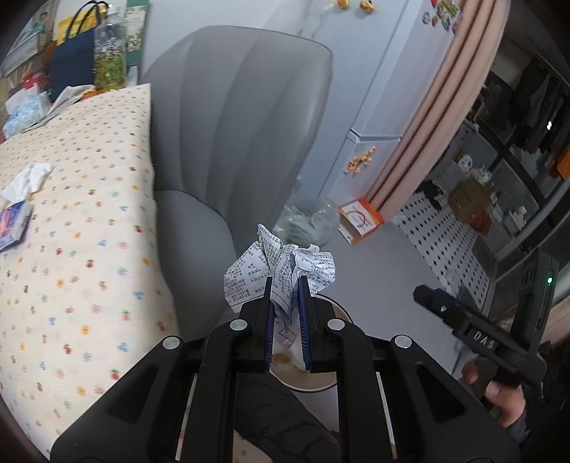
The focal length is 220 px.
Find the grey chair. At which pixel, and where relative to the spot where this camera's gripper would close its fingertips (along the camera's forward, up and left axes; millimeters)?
(235, 117), offset (275, 264, 103)

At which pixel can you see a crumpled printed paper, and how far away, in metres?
[281, 265], 0.129 metres

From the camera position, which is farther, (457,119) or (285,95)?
(457,119)

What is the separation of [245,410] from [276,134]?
43.0cm

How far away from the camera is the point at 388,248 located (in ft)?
4.175

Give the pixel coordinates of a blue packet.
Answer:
(14, 224)

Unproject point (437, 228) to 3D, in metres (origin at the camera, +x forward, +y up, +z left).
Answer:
(1.595, 0.000, -1.342)

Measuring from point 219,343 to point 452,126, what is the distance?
1.217 metres

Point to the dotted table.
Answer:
(78, 228)

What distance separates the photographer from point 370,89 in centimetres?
64.5

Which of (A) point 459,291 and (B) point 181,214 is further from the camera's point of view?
(A) point 459,291

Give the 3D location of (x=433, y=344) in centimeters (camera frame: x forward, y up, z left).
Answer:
(91.7, -67.7, -86.2)

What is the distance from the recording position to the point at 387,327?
3.081 ft

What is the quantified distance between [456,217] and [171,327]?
2.589 metres

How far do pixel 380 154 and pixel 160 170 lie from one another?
986 millimetres

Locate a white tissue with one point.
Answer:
[30, 180]

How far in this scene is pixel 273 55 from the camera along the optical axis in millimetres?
327

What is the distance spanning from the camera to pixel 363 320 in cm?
93.8

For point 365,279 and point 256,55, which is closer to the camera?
point 256,55

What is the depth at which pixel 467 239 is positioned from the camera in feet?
5.518

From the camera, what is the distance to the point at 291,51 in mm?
310

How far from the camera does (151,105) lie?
0.396 meters
